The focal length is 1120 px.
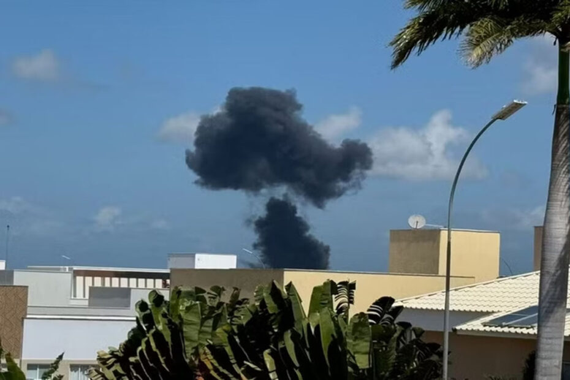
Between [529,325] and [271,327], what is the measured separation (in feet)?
29.8

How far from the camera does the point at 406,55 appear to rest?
2398 cm

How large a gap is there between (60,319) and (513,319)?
23334 millimetres

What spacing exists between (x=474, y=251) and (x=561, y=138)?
1114 inches

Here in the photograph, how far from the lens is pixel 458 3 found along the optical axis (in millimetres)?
23328

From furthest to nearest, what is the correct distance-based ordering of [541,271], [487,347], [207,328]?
1. [487,347]
2. [207,328]
3. [541,271]

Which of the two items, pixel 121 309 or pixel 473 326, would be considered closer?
pixel 473 326

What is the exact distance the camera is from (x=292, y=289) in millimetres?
24641

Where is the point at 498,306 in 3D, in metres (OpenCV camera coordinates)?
(6.87, 3.75, 35.97)

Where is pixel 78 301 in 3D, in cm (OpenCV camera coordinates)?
(-1214, 656, 6562)

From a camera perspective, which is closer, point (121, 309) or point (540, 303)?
point (540, 303)

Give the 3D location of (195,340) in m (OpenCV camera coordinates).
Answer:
(-2.29, 3.84, 28.56)

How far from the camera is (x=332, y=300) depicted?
2514 centimetres

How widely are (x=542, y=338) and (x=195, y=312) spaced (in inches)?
401

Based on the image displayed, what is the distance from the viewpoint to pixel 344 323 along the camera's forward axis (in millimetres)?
23219

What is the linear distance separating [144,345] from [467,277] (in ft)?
68.7

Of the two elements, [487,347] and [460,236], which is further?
[460,236]

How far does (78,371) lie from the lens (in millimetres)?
49469

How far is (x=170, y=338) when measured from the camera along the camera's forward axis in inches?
1184

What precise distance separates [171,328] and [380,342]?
9.07 m

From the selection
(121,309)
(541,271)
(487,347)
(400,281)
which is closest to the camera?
(541,271)

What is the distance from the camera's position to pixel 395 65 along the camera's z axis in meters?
24.0

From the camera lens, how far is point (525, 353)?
32.3 meters
